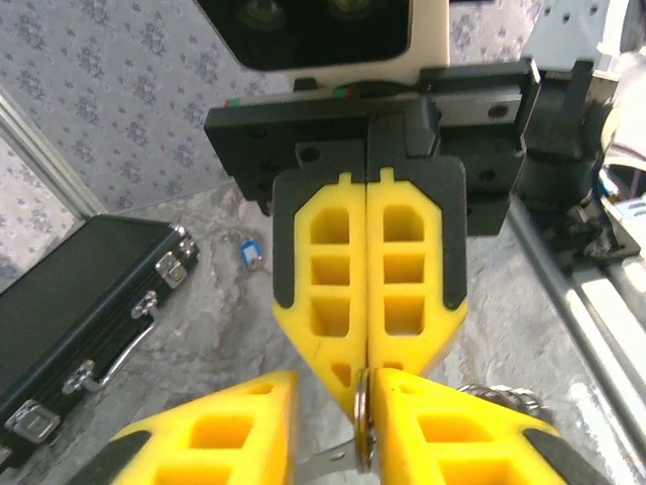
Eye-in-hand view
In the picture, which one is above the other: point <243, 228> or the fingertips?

Point <243, 228>.

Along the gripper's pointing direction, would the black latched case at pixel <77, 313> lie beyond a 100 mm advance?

Yes.

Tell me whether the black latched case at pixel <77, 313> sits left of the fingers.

Yes.

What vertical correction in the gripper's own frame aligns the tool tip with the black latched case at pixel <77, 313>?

Down: 173 mm.

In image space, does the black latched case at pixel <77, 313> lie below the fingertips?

No.

